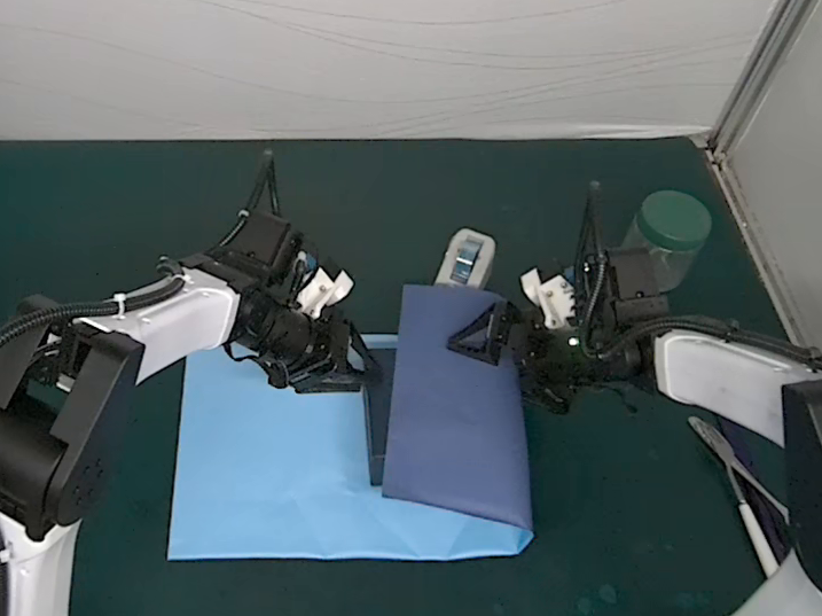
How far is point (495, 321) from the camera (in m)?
0.863
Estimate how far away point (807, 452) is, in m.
0.509
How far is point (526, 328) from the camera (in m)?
0.856
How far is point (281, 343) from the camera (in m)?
0.844
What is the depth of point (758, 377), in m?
0.584
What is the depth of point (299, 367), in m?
0.854
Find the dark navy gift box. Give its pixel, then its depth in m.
(377, 391), 0.913 m
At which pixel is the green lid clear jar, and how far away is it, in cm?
(672, 226), 100.9 cm
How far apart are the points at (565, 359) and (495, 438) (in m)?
0.121
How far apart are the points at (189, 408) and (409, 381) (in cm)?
25.8
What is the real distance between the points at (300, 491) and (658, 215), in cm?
54.3
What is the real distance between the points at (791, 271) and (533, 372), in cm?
54.4
